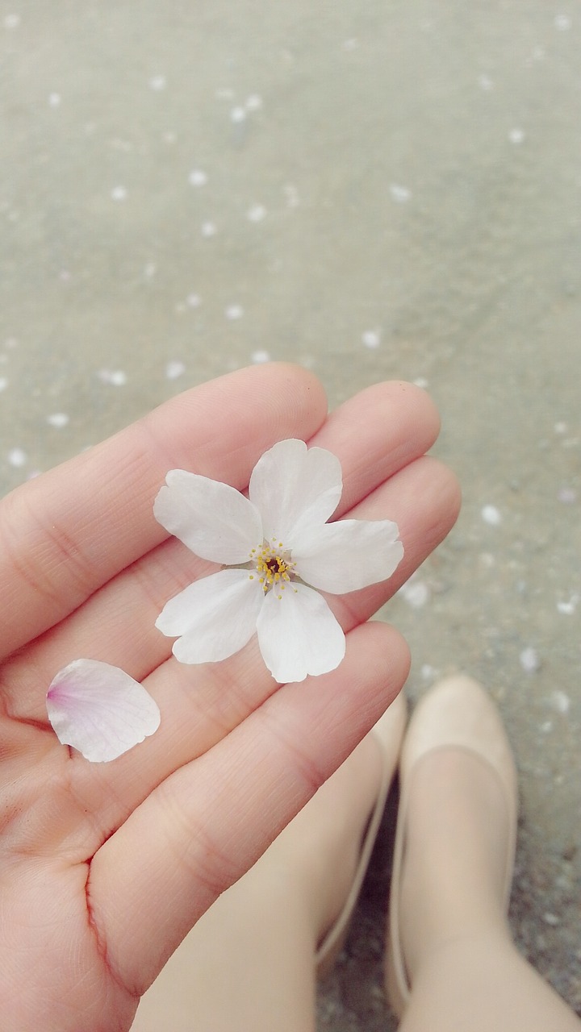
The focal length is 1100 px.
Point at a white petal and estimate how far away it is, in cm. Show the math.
Location: (99, 709)
Edge pixels: (50, 686), (152, 734)
Apparent size = sqrt((152 - 50)**2 + (734 - 686)**2) = 113 px
Actual size ~ 1.6 cm
Depth = focal length * actual size / apparent size = 1100 * 1.6 / 113 = 15.6 cm
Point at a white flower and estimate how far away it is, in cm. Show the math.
Location: (270, 561)
Edge pixels: (204, 660), (338, 460)
Apparent size = sqrt((338 - 204)**2 + (660 - 460)**2) = 241 px
Actual size ~ 3.4 cm
Depth = focal length * actual size / apparent size = 1100 * 3.4 / 241 = 15.5 cm
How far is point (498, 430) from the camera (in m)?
0.232
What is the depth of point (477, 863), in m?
0.192
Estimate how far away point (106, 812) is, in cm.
15.2
